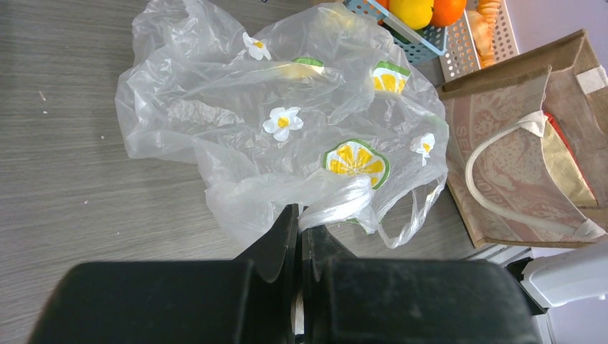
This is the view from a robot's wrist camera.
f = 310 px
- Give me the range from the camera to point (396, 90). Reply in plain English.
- The depth is 0.346 m.
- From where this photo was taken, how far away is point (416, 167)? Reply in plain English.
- Approximately 0.298 m.
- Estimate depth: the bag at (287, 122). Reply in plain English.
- Close to 0.296 m.
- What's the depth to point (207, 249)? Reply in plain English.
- The depth is 0.380 m.
